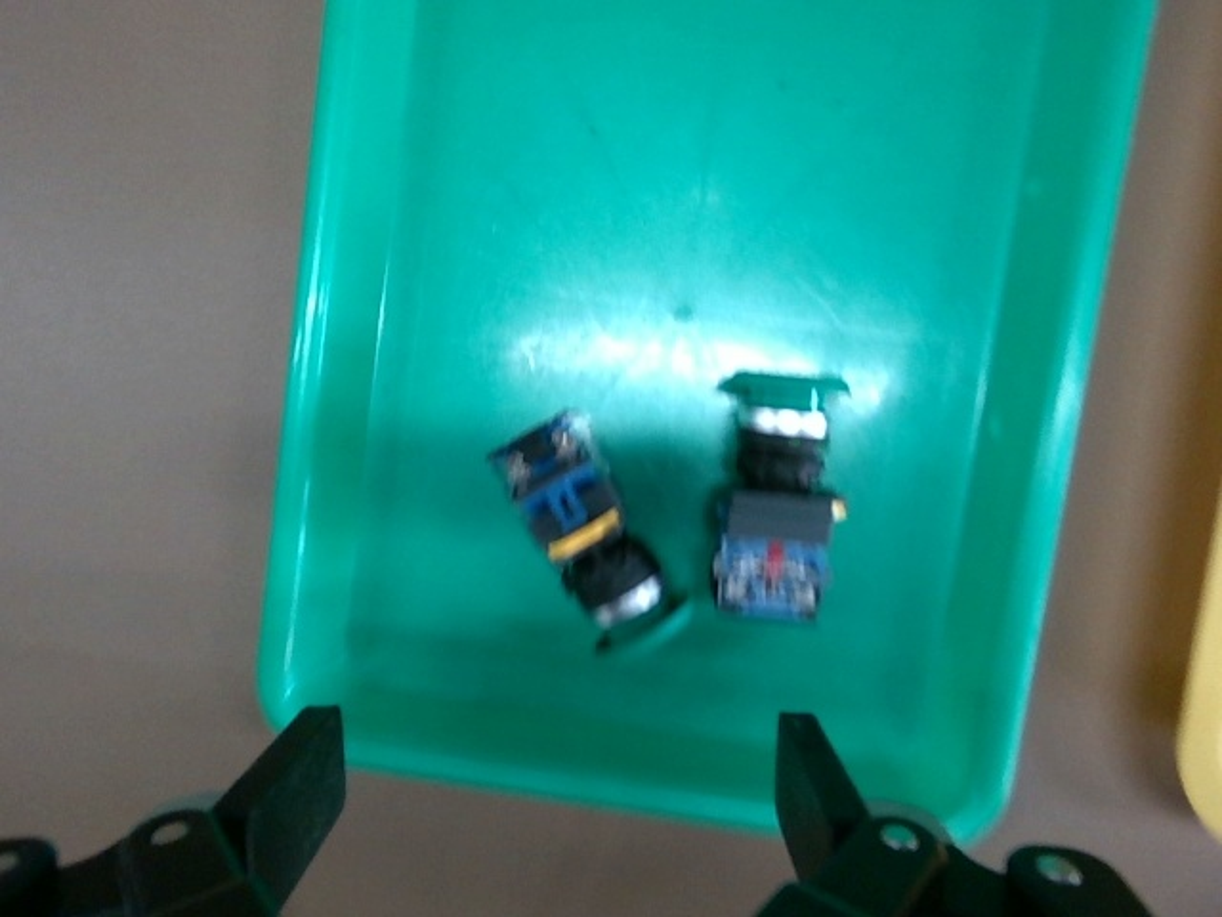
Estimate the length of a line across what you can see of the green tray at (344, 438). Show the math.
Actual size ≈ 25.1 cm
Edge pixels: (293, 346), (1077, 428)
Apparent size = √((1077 − 293)² + (428 − 346)²) = 788 px
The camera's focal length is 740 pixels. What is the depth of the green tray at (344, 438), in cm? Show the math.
Distance from the camera = focal length × actual size ÷ apparent size = 740 × 25.1 ÷ 788 = 23.6 cm
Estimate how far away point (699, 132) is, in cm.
25.2
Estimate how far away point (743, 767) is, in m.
0.255
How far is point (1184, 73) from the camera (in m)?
0.243
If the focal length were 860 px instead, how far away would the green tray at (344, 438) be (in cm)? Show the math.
Distance from the camera = focal length × actual size ÷ apparent size = 860 × 25.1 ÷ 788 = 27.4 cm
